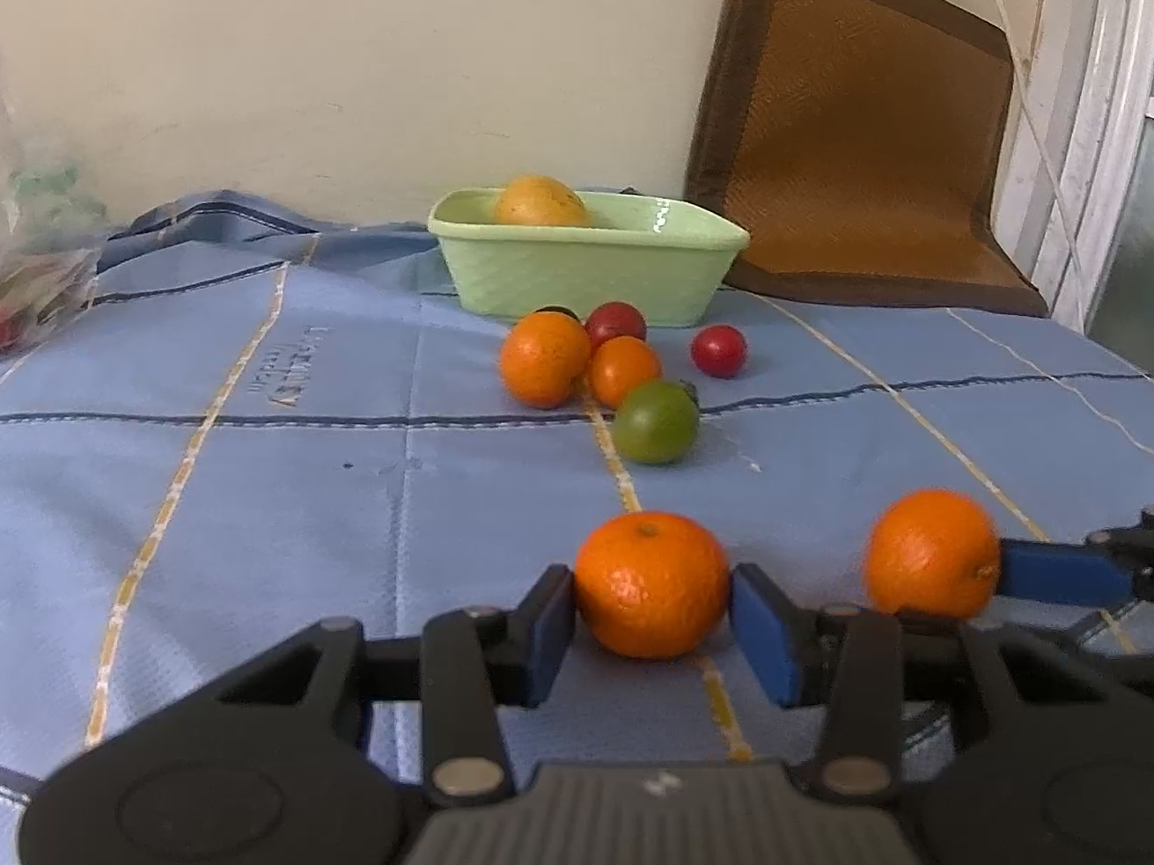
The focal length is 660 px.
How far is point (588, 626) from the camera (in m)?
0.154
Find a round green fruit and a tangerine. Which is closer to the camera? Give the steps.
Round green fruit: pixel (657, 421), depth ≈ 22.6 cm
Tangerine: pixel (652, 575), depth ≈ 14.6 cm
Compare the depths: 14.6 < 22.6
Closer to the camera: tangerine
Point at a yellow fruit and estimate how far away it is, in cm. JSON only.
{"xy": [530, 198], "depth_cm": 39.6}
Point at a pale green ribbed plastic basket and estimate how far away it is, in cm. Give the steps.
Pixel: (657, 253)
Edge pixels: (442, 248), (729, 264)
Size in the image = √((729 − 442)² + (264 − 248)²) = 287 px
Real size ≈ 15.0 cm
Distance from the camera = focal length × real size / size in the image = 660 × 15.0 / 287 = 34.5 cm
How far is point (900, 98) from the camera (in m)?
0.524
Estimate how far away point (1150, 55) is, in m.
0.451
